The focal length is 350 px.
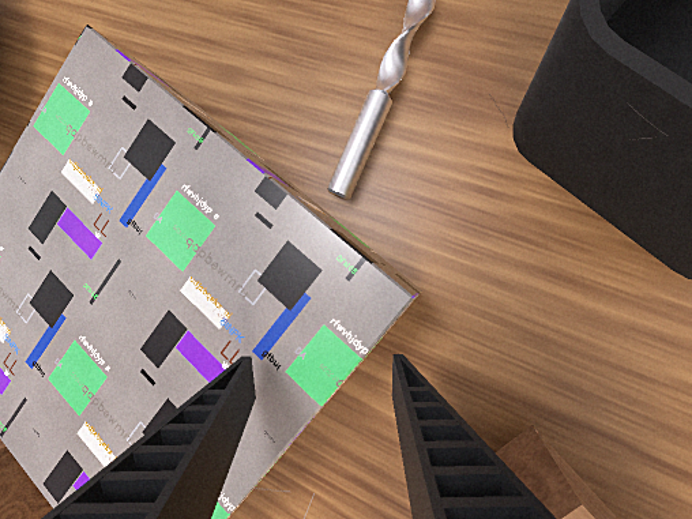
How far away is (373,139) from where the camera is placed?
0.164 metres

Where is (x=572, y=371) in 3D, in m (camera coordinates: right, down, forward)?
(0.096, 0.047, 0.144)

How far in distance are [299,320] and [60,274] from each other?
107mm

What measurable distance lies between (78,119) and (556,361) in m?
0.224

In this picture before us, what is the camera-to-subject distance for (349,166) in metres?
0.162

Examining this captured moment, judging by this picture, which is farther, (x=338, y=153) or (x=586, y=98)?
(x=338, y=153)

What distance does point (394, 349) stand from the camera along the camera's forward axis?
0.164m

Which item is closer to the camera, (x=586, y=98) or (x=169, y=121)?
(x=586, y=98)

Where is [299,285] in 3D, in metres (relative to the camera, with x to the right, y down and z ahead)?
(-0.016, 0.009, 0.120)

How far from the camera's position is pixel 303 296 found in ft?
0.392

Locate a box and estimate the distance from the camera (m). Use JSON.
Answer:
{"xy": [147, 282], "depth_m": 0.136}

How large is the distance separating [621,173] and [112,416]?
203 millimetres

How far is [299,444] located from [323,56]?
196 millimetres

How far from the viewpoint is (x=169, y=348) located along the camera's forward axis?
0.434 feet

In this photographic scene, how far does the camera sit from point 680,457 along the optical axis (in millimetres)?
133

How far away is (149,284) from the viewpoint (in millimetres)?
136

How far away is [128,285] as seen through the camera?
0.453 ft
